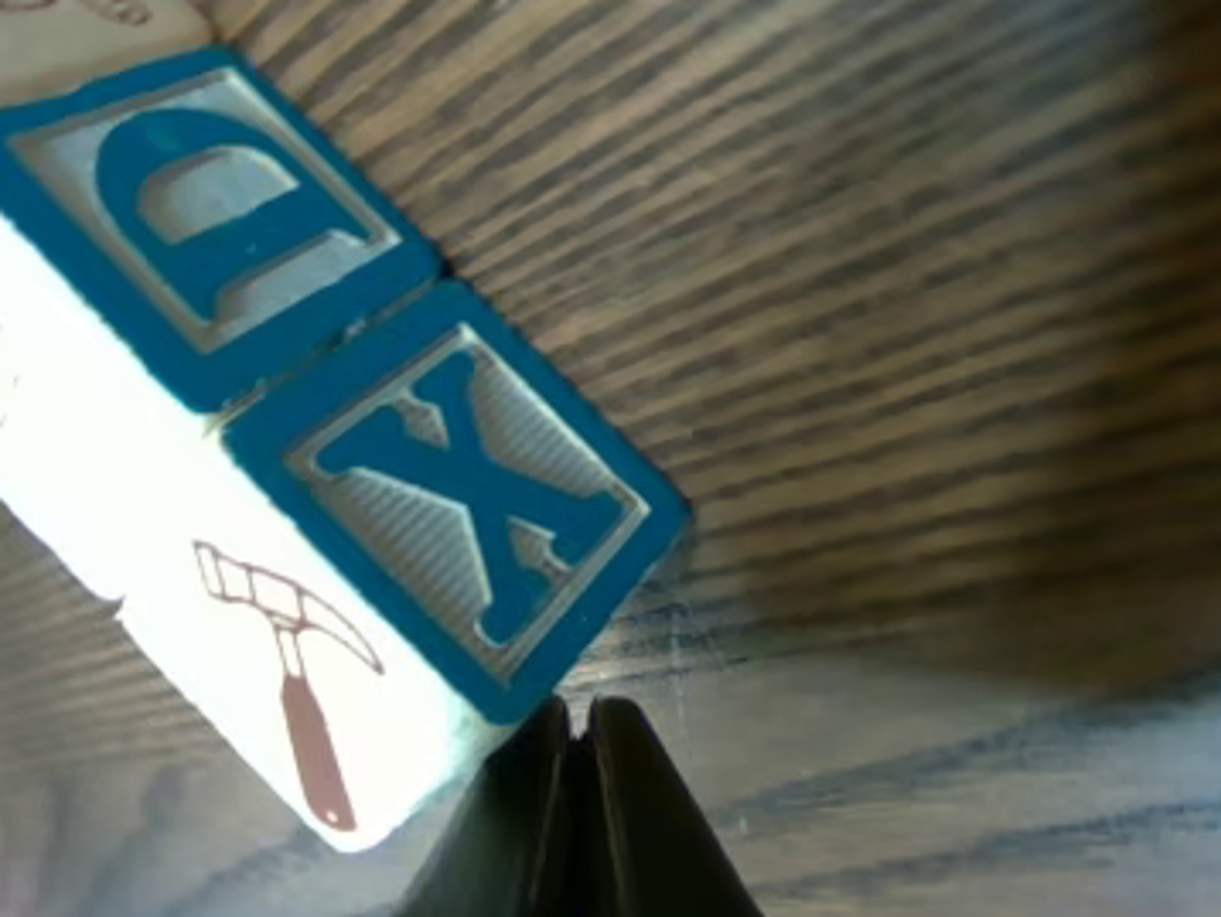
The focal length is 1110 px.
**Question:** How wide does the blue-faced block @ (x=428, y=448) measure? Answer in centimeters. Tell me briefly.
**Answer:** Looks like 2.9 centimeters.

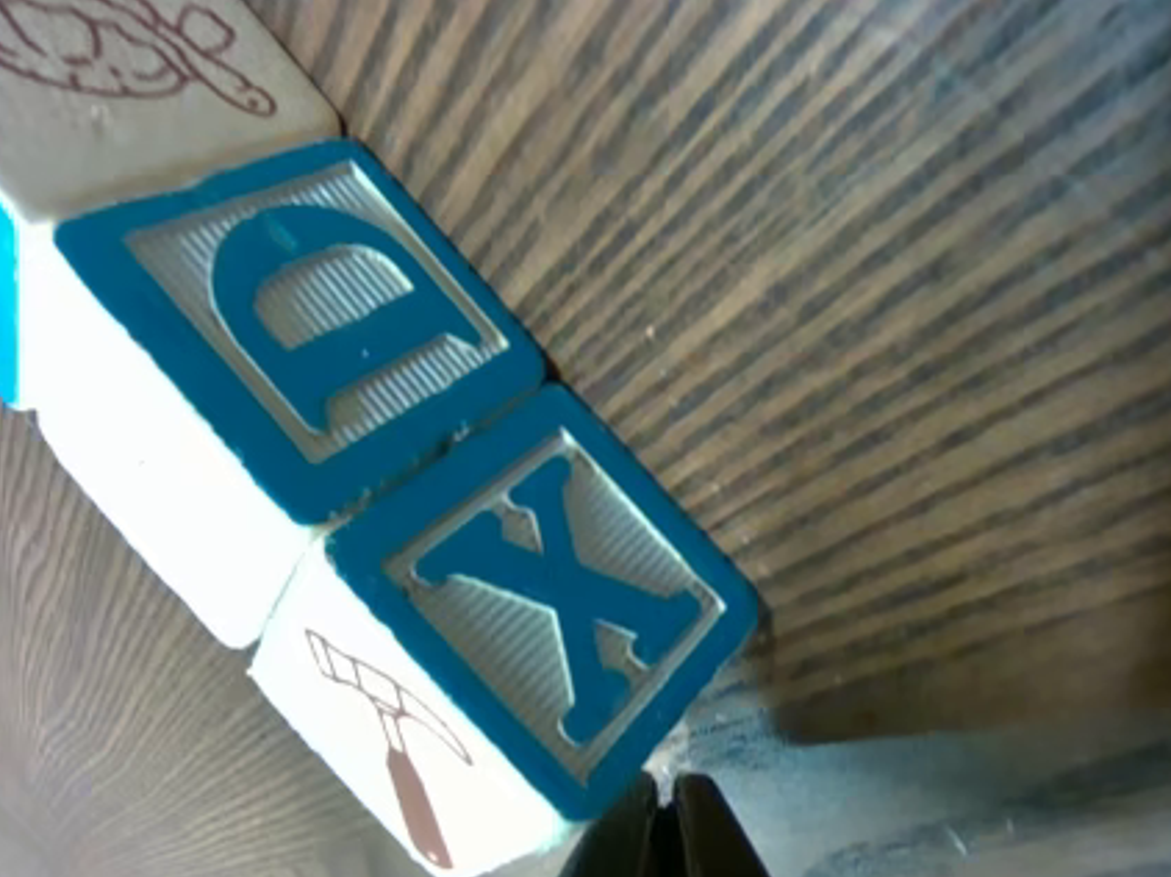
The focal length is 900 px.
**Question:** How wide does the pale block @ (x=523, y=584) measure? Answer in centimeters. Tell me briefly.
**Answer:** Looks like 4.1 centimeters.

